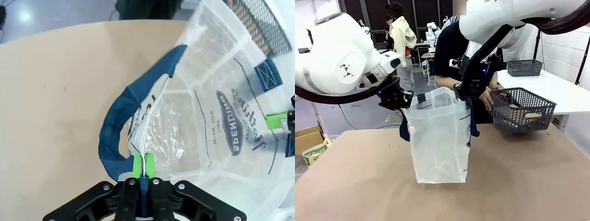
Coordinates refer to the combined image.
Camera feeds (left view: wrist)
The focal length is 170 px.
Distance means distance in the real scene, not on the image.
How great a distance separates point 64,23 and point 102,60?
1237 millimetres

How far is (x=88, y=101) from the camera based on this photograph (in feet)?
1.276

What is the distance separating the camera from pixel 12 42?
34.9cm

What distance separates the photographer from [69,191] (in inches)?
13.19

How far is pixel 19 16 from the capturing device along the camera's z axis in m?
1.110

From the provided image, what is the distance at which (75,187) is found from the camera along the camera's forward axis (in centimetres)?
34.1

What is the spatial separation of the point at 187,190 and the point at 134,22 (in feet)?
1.652

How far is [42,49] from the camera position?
37.3cm

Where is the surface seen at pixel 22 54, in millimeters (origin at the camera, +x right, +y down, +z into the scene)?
(-335, -164, 353)

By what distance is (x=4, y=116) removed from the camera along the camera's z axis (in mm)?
315

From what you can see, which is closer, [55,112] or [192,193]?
[192,193]

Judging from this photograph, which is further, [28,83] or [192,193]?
[28,83]

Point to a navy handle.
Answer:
(117,133)

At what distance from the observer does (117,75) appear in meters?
0.424

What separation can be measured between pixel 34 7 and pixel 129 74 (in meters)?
1.606

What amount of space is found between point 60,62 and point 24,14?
149.9cm

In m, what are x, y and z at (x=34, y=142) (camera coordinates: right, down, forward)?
(-0.256, 0.066, 0.331)

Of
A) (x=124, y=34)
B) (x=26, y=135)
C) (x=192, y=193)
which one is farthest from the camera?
(x=124, y=34)
